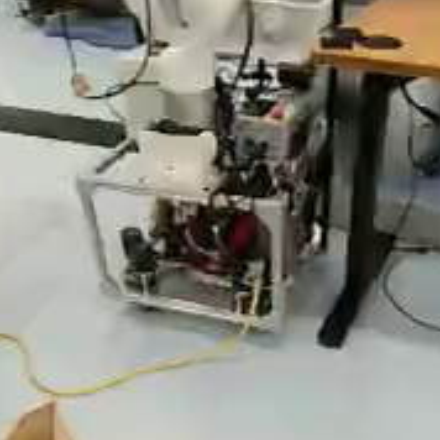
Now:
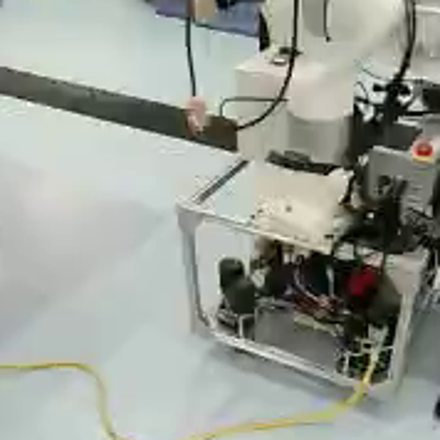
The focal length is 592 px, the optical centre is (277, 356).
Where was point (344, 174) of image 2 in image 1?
[213, 137]
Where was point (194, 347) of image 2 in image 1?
[105, 309]
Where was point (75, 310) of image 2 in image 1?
out of view
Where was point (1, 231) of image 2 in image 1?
out of view
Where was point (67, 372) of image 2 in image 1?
out of view
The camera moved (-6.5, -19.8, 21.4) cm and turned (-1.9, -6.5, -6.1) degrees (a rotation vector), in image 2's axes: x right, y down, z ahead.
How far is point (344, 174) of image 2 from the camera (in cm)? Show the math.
Same point in image 1: (213, 137)
Lens distortion: small
With the camera's turn undone = (213, 137) rotated by (1.9, 6.5, 6.1) degrees = (305, 113)
Shift in y = 113 - 174 = -61 px
Pixels from centre = 113 - 356 = -243 px
Depth = (focal length × move down - pixels from centre × move ahead) / shift = (592 × (-19.8) - (-243) × 21.4) / (-61) = (-11721.6 - (-5200.2)) / (-61) = -6521.4 / (-61) = 106.9 cm
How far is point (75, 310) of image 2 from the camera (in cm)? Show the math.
Same point in image 1: out of view, so can't triangulate
Estimated depth ≈ 158.7 cm
